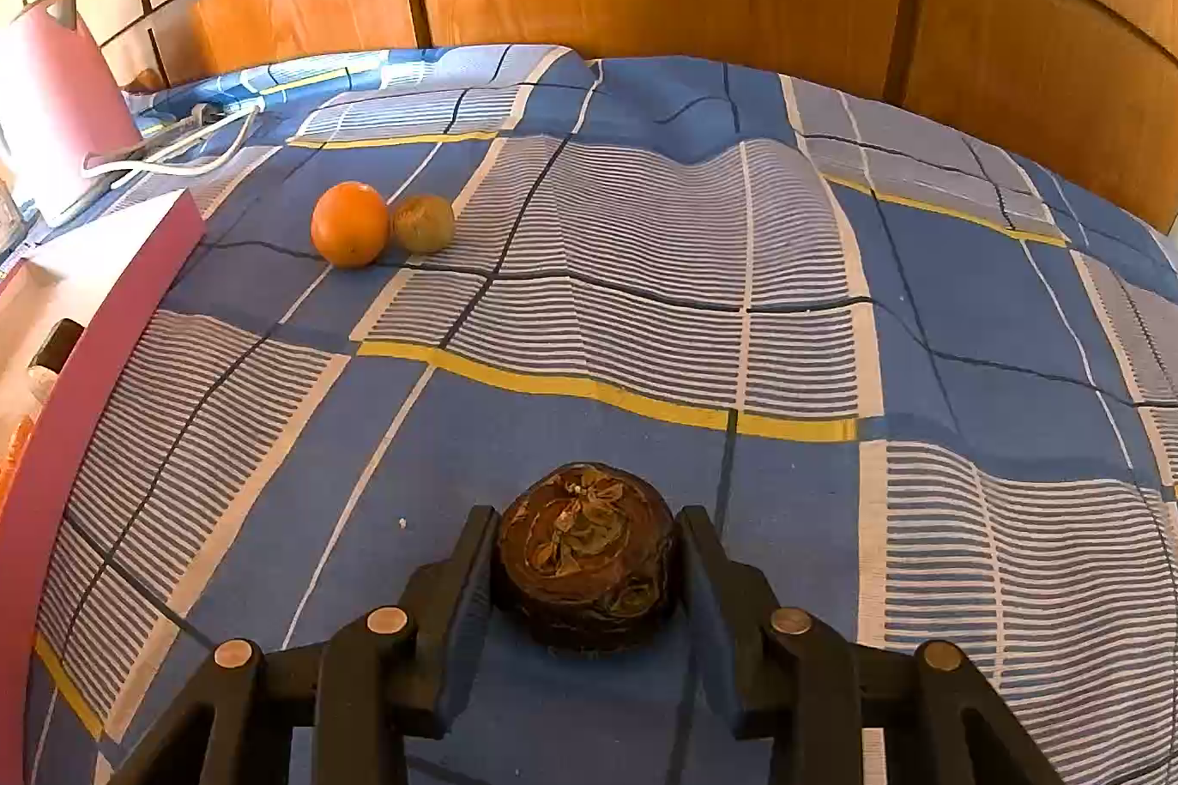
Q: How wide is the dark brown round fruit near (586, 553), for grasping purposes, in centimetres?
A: Close to 3.7 centimetres.
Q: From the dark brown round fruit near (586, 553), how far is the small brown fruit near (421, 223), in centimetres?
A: Somewhere around 14.7 centimetres.
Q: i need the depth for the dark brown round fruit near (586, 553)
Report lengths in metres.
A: Close to 0.103 metres.
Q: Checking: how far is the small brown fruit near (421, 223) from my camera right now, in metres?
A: I'd say 0.193 metres.
